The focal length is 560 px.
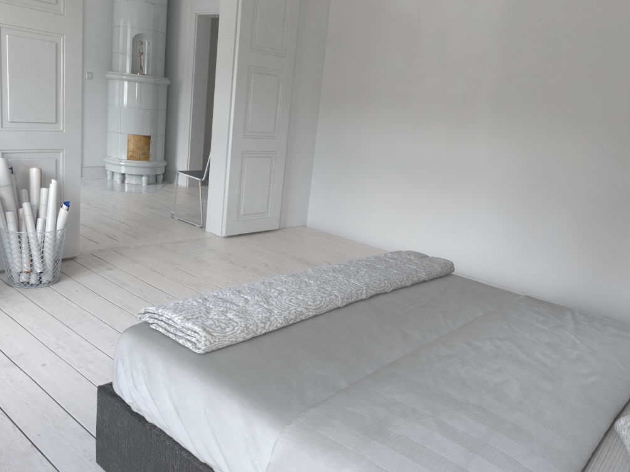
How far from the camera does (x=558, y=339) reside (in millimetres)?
1723

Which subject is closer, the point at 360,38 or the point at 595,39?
the point at 595,39

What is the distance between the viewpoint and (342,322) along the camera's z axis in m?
1.82

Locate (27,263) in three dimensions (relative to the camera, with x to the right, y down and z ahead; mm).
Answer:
(-1696, 161, 3288)

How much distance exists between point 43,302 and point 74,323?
35cm

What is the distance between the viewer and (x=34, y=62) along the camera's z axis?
11.0 feet

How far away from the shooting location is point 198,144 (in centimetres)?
724

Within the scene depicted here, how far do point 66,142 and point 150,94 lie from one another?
3.32 metres

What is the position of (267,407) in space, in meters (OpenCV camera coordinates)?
(-0.11, 0.41, 1.33)

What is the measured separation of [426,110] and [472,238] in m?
1.15

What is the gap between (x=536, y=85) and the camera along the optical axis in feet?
13.5

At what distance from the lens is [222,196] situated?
4870 mm

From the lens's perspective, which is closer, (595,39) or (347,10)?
(595,39)

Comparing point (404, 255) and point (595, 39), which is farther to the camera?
point (595, 39)

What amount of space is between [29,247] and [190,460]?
2413 mm

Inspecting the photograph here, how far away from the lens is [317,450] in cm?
120

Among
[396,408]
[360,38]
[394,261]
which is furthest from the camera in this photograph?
[360,38]

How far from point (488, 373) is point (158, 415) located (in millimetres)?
891

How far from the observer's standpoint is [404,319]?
191cm

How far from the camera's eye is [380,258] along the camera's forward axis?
2.50m

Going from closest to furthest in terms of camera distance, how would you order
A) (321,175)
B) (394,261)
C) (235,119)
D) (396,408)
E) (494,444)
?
1. (494,444)
2. (396,408)
3. (394,261)
4. (235,119)
5. (321,175)

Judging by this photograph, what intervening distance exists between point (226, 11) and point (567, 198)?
3067 millimetres

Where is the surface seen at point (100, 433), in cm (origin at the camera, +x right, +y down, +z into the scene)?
(-68, 62, 177)
